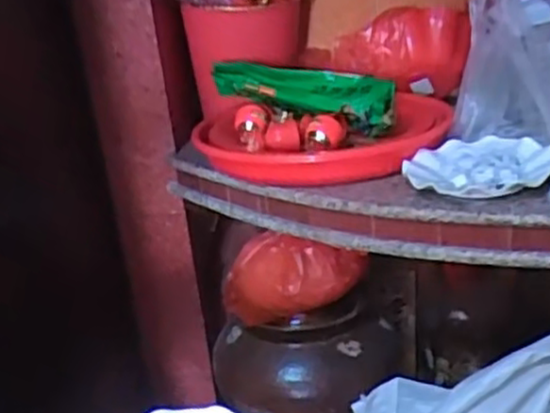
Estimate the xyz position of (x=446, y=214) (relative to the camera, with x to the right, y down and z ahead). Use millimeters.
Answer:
(191, 9, 814)

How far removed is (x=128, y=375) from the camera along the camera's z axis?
136.0cm

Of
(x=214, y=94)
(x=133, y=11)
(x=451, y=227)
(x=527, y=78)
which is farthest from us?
(x=214, y=94)

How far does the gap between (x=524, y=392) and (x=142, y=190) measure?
646 mm

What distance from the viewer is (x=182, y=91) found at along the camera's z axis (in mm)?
1189

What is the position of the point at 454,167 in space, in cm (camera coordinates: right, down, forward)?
(21.6, -4.7, 88.7)

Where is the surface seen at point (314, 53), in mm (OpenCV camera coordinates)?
(71, -270, 1328)

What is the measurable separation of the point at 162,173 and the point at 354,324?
1.237ft

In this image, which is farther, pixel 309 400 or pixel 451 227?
pixel 309 400

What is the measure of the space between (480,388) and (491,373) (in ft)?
0.078

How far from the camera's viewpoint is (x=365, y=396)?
3.602 ft

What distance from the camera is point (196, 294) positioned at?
1250mm

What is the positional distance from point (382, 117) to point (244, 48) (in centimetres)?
35.4

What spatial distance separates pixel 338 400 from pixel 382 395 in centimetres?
7.1

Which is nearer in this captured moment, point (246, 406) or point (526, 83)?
point (526, 83)

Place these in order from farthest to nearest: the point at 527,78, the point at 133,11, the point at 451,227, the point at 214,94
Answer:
the point at 214,94 > the point at 133,11 > the point at 527,78 > the point at 451,227

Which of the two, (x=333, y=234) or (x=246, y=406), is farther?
(x=246, y=406)

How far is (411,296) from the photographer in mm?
1412

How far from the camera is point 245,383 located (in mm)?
1142

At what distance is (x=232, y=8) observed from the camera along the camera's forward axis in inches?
47.31

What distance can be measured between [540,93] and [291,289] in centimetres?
43.3

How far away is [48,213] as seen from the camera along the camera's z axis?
1248 mm

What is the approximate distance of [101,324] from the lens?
1.327 m
